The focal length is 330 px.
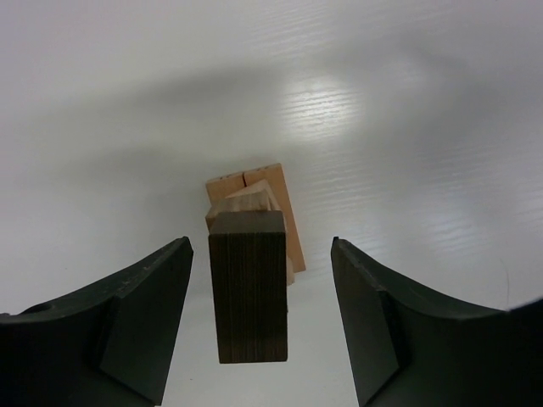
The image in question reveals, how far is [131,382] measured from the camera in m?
0.086

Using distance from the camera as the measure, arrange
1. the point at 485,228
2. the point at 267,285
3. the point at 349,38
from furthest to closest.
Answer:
the point at 485,228, the point at 349,38, the point at 267,285

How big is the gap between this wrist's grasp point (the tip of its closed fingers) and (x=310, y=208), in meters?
0.088

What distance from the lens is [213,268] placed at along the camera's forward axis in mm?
127

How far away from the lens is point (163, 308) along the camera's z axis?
110 mm

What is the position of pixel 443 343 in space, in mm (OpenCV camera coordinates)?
(27, 22, 52)

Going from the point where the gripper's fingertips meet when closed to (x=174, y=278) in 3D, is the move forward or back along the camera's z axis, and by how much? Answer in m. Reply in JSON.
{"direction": "back", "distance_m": 0.026}

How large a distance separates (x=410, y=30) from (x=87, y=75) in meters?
0.200

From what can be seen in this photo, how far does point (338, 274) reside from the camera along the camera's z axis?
133 mm

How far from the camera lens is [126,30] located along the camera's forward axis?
0.648 ft

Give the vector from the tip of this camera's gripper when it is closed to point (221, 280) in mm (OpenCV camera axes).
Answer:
(-14, 11, -20)

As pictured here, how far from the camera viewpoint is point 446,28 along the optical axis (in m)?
0.201

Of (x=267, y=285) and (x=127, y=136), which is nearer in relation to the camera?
(x=267, y=285)

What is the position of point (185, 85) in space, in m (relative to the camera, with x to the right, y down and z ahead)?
(-0.056, -0.074, 0.206)

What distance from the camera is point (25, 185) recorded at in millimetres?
221

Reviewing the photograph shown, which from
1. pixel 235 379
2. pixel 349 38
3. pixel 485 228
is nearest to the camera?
pixel 349 38

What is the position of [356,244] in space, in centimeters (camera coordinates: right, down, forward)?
(5.9, 2.9, 23.8)

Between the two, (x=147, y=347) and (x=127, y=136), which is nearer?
(x=147, y=347)

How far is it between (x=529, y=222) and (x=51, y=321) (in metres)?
0.284

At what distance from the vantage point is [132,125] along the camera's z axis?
0.696ft

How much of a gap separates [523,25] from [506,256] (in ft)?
0.508

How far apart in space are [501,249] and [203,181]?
22.0 centimetres

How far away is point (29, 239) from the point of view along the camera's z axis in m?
0.231

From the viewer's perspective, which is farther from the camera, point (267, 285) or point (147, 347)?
point (267, 285)

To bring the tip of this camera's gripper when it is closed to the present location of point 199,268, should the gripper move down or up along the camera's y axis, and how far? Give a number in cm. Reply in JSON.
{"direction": "down", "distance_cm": 2.8}

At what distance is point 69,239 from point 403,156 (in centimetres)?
23.7

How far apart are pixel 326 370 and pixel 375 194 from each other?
0.489 feet
